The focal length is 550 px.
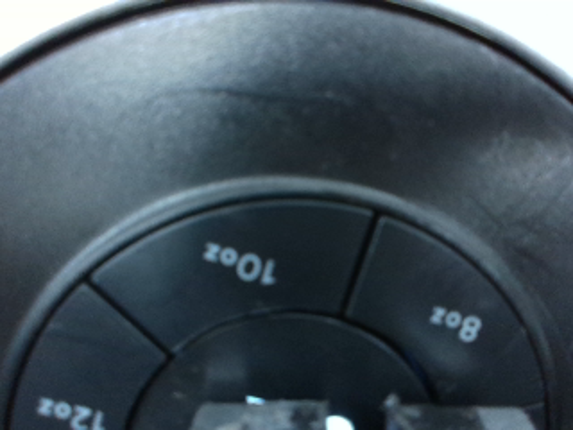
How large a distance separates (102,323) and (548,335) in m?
0.05

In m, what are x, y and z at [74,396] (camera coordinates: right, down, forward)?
(-0.025, 0.021, 0.063)

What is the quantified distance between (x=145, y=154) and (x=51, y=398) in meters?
0.03

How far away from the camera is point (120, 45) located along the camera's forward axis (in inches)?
2.21

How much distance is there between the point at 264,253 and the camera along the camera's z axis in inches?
2.42

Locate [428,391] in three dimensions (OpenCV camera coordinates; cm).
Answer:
(1.6, 2.1, 6.7)

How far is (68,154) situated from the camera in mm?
58

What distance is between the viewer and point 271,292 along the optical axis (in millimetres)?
63

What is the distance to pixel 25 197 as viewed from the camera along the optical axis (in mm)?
59

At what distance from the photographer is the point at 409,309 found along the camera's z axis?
2.53 inches

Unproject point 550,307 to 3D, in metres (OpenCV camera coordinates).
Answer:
(0.031, 0.011, 0.066)

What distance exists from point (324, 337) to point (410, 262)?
0.01 meters

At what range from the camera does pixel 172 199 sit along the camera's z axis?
6.0 cm

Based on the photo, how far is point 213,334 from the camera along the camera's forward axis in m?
0.06

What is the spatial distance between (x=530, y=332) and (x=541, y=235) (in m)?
0.01

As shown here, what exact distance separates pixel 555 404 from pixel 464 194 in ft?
0.10

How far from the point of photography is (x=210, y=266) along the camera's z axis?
6.1 cm
